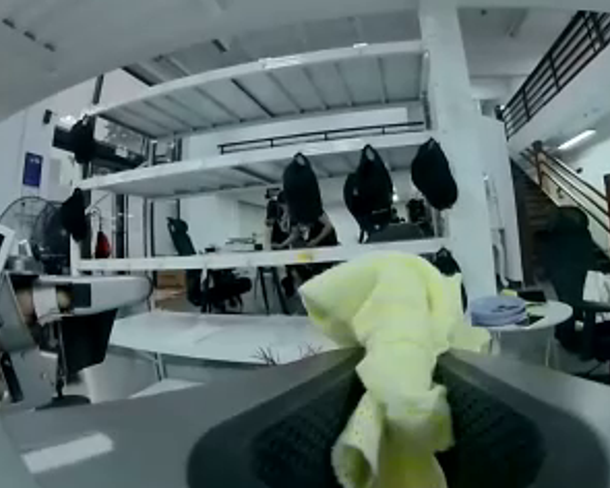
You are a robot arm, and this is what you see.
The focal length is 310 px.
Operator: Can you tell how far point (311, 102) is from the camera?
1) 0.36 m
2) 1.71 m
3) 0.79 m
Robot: 2) 1.71 m
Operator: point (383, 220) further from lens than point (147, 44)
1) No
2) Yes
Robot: 1) No
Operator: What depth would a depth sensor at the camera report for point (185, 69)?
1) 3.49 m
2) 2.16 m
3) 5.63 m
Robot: 3) 5.63 m
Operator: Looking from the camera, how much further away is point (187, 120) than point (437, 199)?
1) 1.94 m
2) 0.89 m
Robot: 2) 0.89 m
